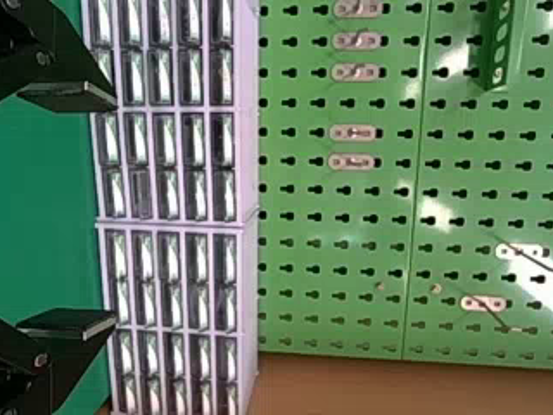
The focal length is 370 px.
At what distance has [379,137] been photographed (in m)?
0.66

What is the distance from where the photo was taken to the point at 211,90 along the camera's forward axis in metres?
0.51

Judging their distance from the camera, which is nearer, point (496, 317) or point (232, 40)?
point (232, 40)

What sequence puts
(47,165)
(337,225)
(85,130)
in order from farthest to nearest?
(337,225) → (85,130) → (47,165)

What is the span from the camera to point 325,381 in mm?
686

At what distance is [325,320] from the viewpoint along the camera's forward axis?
0.70 metres

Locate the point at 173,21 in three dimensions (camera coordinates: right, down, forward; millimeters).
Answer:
(-135, -244, 492)

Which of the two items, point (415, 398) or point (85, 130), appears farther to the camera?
point (415, 398)

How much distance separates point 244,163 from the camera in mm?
544

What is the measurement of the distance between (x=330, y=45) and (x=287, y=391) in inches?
23.85

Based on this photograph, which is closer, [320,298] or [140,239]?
[140,239]

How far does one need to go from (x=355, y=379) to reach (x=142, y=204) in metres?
0.49

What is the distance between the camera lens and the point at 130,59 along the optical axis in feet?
1.67

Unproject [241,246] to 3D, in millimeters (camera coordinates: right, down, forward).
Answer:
(-51, 56, 537)

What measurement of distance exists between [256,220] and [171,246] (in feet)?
0.56

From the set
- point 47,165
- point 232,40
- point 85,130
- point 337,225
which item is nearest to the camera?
point 47,165

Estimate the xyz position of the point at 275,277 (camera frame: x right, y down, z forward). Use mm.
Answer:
(-1, 132, 701)

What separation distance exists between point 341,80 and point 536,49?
30.8 cm

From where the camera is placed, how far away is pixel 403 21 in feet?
1.96

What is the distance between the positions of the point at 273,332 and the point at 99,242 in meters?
0.36

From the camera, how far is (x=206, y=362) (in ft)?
1.88

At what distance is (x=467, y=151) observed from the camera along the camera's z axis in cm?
61.9

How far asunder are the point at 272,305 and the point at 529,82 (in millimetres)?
581
